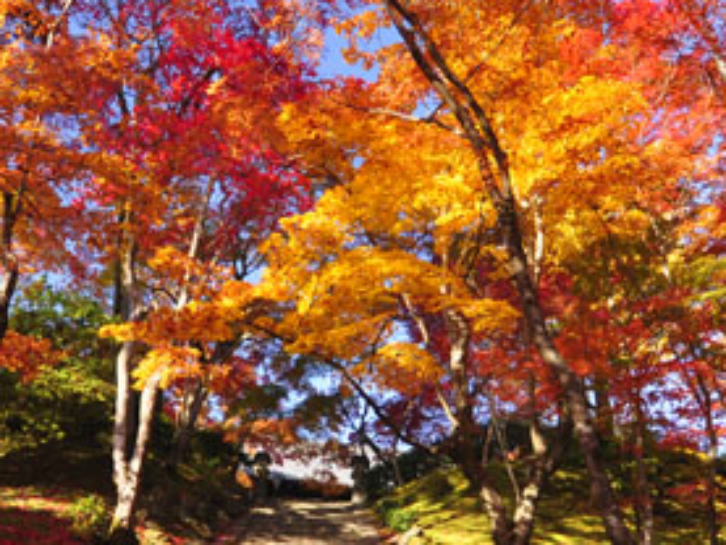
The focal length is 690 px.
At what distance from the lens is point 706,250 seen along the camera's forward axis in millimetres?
13236

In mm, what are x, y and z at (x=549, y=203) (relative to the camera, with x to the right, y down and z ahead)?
(2514, -874, 10109)

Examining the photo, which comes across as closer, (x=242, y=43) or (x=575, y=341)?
(x=575, y=341)

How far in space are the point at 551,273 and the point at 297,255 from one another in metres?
4.10

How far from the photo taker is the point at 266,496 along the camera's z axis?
89.6 feet

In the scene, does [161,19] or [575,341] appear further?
[161,19]

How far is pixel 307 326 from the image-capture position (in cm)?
1116

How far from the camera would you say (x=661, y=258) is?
35.3 feet

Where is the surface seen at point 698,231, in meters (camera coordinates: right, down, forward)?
(5.86, -0.59, 13.05)

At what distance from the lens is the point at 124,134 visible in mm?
12118

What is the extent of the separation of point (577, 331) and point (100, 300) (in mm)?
15917

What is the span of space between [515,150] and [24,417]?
10.8 metres

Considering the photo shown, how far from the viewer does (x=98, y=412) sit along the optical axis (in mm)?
17612

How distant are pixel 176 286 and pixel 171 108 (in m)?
3.38

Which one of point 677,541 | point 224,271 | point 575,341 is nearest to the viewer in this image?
point 575,341

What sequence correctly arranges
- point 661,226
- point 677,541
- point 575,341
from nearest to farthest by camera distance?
point 575,341 < point 661,226 < point 677,541

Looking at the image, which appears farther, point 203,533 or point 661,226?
point 203,533

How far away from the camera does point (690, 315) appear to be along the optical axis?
28.2 feet

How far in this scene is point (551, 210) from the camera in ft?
34.3

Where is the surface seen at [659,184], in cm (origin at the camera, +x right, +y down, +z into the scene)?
(414, -115, 1049)

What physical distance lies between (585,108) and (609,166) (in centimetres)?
83

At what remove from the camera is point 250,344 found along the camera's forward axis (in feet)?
74.7

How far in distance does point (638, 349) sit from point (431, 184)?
11.9 ft
